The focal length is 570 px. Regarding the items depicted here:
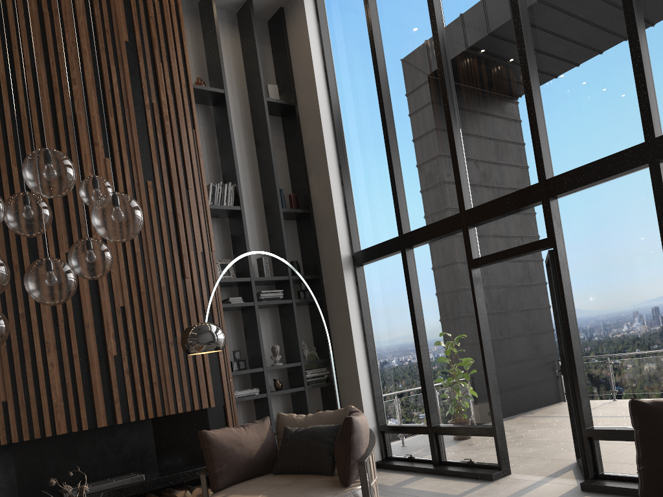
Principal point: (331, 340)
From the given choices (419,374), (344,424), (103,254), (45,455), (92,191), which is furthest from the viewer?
(419,374)

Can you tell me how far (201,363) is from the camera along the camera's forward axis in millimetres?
5755

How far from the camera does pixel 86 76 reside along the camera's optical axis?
5.38 meters

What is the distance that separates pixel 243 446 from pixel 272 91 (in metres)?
4.57

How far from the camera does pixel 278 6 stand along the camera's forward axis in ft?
23.1

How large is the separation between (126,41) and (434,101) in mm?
3139

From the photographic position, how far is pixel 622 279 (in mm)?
4317

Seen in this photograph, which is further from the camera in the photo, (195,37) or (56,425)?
(195,37)

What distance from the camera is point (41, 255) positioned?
5.00 meters

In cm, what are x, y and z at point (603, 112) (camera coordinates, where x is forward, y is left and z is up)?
(431, -207, 173)

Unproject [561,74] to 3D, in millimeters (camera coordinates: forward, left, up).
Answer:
(4551, -1843, 2137)

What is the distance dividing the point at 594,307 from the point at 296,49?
15.8 feet

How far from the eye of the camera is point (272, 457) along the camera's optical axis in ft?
16.3

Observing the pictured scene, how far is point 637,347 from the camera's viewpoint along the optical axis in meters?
4.28

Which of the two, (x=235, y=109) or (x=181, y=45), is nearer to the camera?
(x=181, y=45)

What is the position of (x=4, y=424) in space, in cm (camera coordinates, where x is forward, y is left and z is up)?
(468, 270, -69)

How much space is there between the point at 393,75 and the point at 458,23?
0.91 metres

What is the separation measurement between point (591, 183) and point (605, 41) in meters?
1.05

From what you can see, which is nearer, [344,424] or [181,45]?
[344,424]

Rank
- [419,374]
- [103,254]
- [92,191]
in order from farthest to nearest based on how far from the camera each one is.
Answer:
[419,374], [103,254], [92,191]

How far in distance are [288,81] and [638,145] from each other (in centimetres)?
449

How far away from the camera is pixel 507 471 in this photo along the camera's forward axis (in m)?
5.31

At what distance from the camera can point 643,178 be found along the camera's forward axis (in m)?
4.12
